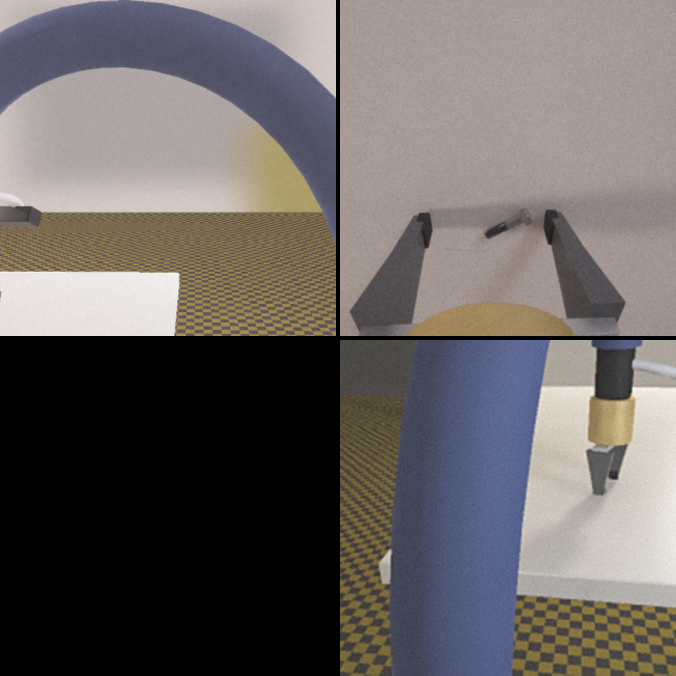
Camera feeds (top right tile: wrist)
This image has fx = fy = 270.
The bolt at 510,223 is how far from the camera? 15.6 cm
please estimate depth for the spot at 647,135 14.4 cm
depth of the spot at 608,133 14.1 cm
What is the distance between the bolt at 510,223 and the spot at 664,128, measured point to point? 9.7 cm
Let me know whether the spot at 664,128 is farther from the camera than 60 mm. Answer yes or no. Yes
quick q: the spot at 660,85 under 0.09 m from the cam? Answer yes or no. No
